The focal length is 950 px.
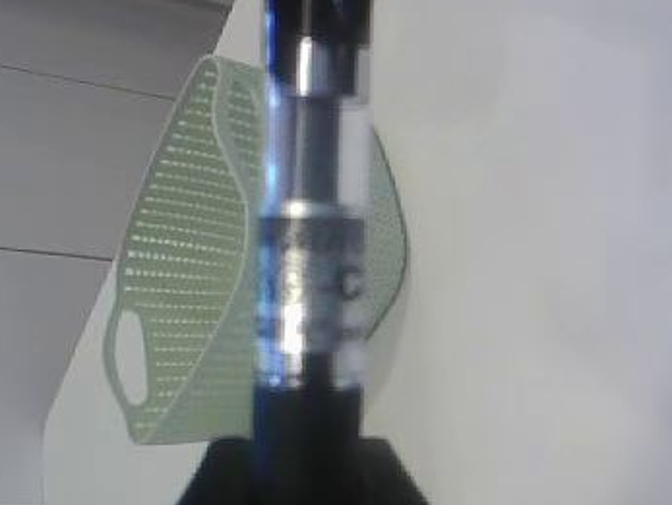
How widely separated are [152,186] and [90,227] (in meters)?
0.872

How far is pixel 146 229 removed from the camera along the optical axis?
592mm

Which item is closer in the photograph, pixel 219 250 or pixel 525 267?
pixel 525 267

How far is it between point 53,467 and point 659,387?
0.936m

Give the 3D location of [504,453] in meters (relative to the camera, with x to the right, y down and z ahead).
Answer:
(0.068, 0.081, 0.389)

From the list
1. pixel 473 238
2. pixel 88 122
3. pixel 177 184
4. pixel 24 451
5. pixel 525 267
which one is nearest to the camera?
pixel 525 267

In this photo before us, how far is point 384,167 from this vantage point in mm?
485

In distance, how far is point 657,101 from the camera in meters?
0.335

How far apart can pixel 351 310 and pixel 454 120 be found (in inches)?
14.05

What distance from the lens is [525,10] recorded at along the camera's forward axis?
405 mm

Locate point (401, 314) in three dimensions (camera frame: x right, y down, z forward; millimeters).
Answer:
(32, 31, 470)

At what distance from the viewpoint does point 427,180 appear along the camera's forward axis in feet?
1.506

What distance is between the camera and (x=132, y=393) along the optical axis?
0.601 meters

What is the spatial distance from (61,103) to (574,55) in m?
1.281

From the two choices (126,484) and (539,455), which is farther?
(126,484)

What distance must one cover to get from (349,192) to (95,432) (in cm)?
92.2

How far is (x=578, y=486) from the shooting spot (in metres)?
0.350

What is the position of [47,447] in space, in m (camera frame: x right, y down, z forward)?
(-0.354, 0.240, 1.151)

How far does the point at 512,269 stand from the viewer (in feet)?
1.295

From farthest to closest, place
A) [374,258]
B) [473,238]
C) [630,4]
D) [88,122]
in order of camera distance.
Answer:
[88,122] > [374,258] > [473,238] > [630,4]

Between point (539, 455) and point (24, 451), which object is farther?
point (24, 451)

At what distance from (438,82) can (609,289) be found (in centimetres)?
15.4

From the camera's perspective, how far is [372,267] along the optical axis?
0.452 meters
